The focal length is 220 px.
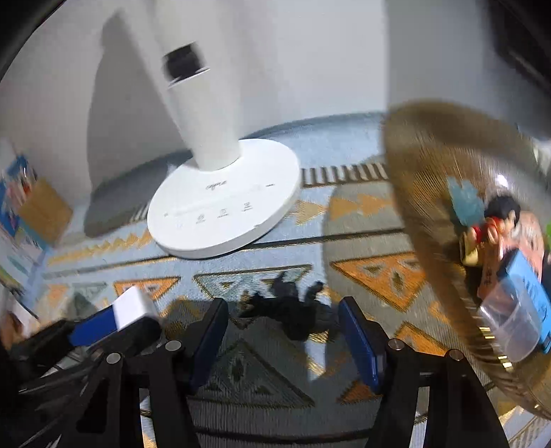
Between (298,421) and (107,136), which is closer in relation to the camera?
(298,421)

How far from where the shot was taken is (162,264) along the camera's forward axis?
0.17 m

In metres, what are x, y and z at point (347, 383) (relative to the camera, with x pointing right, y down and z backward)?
(0.038, 0.083, -0.087)

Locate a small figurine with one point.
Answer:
(490, 225)

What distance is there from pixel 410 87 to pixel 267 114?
0.627 feet

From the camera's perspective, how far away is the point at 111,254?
0.640 ft

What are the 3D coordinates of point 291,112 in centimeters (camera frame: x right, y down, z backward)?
(2.0, -14.0, -24.6)

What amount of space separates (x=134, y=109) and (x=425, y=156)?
0.34 meters

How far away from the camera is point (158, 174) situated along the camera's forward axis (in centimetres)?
27.8

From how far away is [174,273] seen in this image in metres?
0.16

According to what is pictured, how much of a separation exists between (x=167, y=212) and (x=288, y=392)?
0.18 meters

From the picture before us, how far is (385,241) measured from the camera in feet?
0.46

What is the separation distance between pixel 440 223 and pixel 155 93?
0.34 metres

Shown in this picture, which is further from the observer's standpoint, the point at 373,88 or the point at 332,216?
the point at 373,88

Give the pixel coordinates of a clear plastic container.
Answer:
(511, 323)

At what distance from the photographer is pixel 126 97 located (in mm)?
205

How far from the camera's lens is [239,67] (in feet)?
0.66

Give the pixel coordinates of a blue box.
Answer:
(532, 288)

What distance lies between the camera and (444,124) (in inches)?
5.61

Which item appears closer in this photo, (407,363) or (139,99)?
(407,363)
